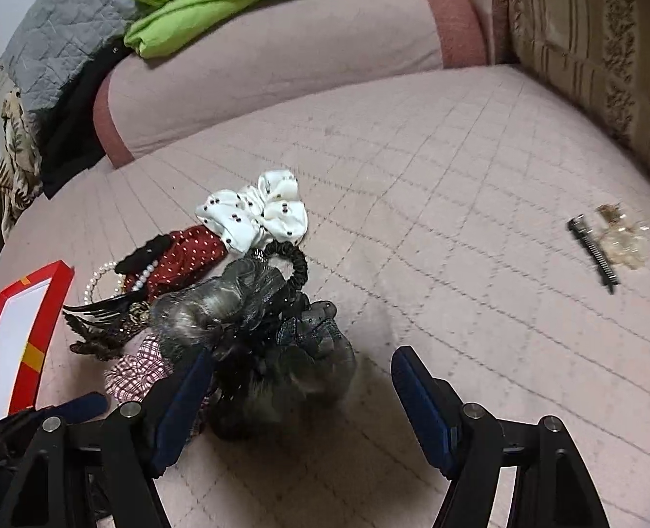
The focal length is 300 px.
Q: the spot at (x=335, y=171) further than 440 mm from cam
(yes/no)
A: no
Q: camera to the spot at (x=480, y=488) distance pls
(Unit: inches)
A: 1.8 in
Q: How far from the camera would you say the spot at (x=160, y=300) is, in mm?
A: 137 mm
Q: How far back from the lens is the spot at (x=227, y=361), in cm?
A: 13.1 cm
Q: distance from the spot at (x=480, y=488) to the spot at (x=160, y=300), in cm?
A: 15.4 cm
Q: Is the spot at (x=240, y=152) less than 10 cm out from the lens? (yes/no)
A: no
